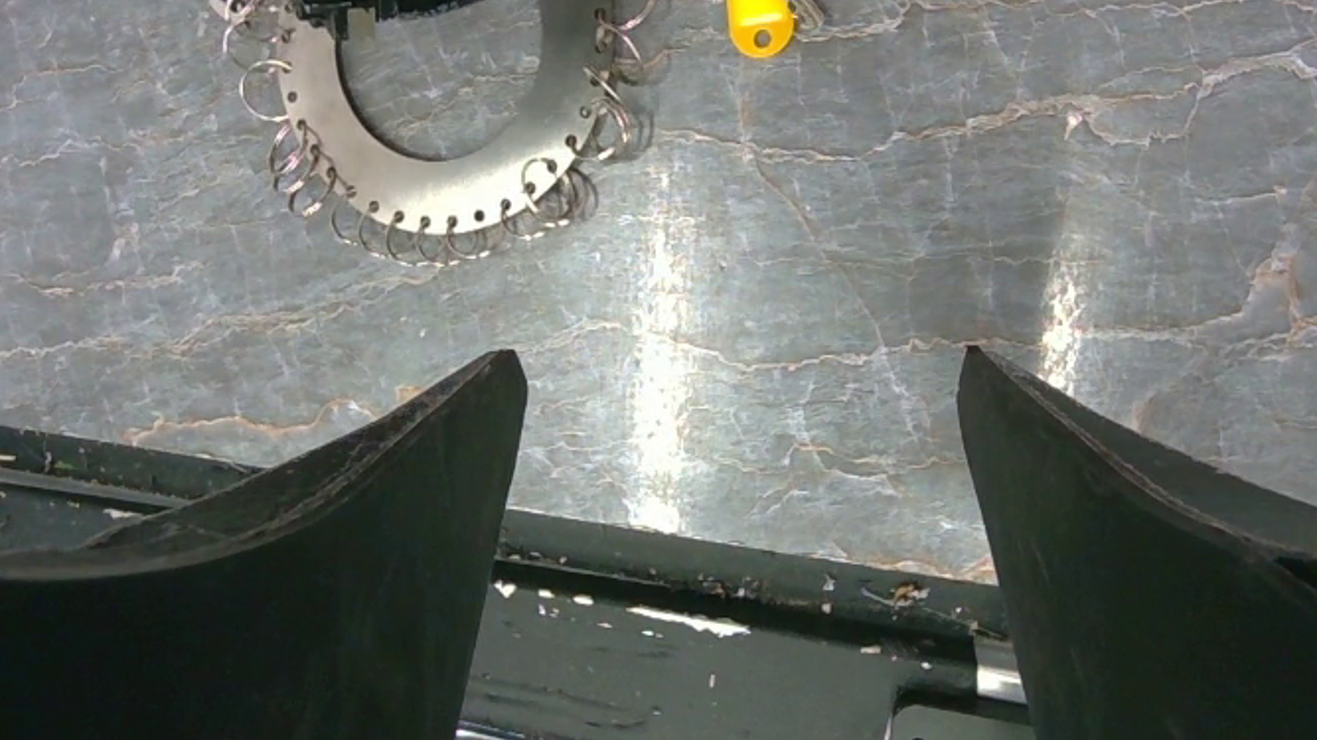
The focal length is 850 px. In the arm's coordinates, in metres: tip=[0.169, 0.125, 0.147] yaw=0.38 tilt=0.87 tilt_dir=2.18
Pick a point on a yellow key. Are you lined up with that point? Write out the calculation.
Yellow key: at (757, 8)
Spot straight below the gripper: (853, 304)
Error right in the image ≈ -0.031 m
Error up in the image ≈ 0.098 m
Image right, in the arm's axes = (cos(yaw), sin(yaw)) = (cos(0.38), sin(0.38)) = (0.929, 0.371)
Image up, in the arm's axes = (-sin(yaw), cos(yaw)) = (-0.371, 0.929)
Move = error right × image right + error up × image up = -0.031 × (0.929, 0.371) + 0.098 × (-0.371, 0.929) = (-0.065, 0.080) m
New position = tip + move = (0.169, 0.125) + (-0.065, 0.080) = (0.104, 0.205) m
Distance to move = √((-0.065)² + 0.080²) = 0.103 m
Lined up (within 0.02 m)? 0.103 ≥ 0.02, so no
